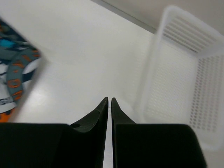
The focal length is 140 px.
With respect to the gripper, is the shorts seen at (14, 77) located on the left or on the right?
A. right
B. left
B
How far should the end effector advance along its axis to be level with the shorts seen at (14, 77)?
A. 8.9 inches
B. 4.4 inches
B
